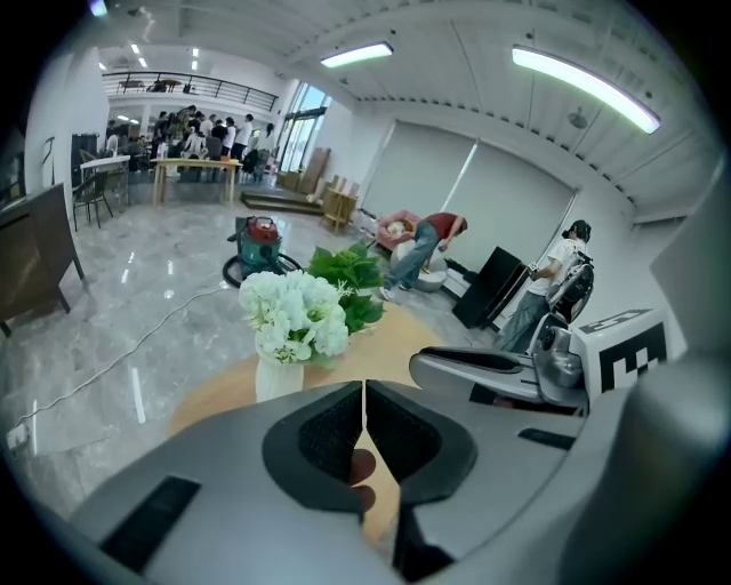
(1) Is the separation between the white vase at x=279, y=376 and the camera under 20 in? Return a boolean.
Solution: True
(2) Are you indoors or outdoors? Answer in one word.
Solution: Indoors
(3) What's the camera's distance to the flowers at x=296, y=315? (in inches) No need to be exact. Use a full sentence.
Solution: In this image, the depth of the flowers at x=296, y=315 is roughly 6 in.
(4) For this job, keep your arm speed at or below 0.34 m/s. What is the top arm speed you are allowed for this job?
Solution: The top arm speed allowed is 0.34 m/s.
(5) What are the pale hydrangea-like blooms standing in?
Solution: a white vase
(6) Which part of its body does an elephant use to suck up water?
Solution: its trunk
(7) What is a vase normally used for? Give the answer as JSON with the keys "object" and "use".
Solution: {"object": "vase", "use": "holding flowers"}
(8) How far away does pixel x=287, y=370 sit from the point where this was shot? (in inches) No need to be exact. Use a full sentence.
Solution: Relative to the camera, pixel x=287, y=370 sits at a depth of 9 in.
